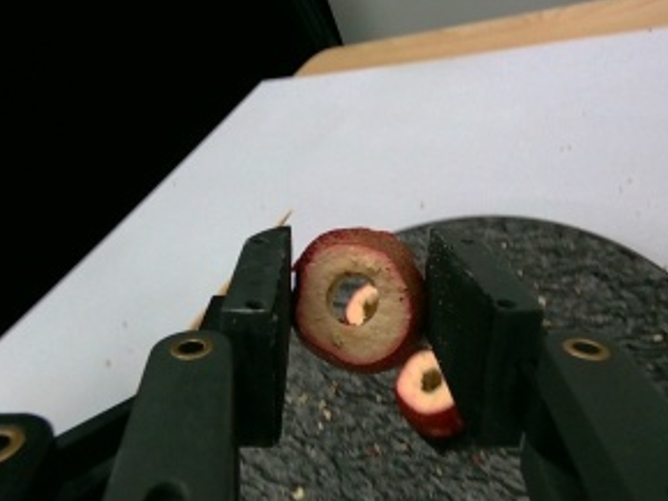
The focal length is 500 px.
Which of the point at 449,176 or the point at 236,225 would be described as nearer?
the point at 449,176

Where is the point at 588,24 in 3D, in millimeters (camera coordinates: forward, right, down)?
(387, 195, -174)

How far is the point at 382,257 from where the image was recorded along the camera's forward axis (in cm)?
10.4

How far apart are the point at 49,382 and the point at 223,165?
248 millimetres

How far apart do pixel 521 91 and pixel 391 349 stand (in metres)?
0.297

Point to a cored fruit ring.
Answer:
[359, 298]

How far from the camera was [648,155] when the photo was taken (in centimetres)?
25.4

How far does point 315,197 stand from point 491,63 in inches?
6.79

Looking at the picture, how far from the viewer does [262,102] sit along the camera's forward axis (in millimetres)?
576

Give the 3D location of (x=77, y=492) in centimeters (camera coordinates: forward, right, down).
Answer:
(6.0, -3.1, 2.9)

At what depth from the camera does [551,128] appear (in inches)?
11.95

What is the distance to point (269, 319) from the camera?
7.5cm

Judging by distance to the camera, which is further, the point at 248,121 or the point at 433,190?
the point at 248,121

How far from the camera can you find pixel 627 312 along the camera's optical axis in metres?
0.185

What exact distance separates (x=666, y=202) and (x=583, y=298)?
0.245 ft

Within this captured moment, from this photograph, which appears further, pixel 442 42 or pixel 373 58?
pixel 373 58

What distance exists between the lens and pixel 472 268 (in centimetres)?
8.7

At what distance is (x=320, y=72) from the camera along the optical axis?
1.873 feet
